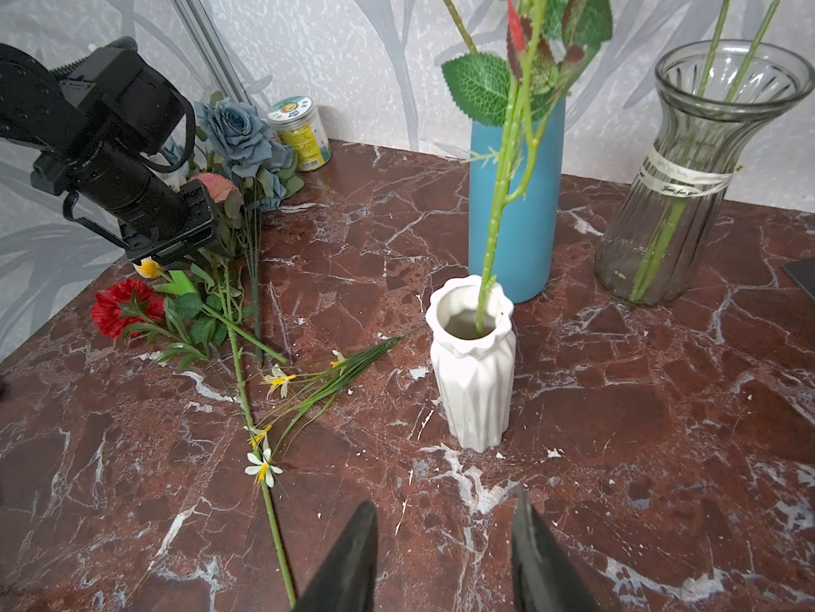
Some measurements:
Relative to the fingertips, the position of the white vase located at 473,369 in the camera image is higher.
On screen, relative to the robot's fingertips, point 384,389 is higher.
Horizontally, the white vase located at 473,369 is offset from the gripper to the right.
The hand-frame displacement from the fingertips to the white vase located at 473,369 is 1.8 cm right, 3.7 cm down and 11.8 cm forward.
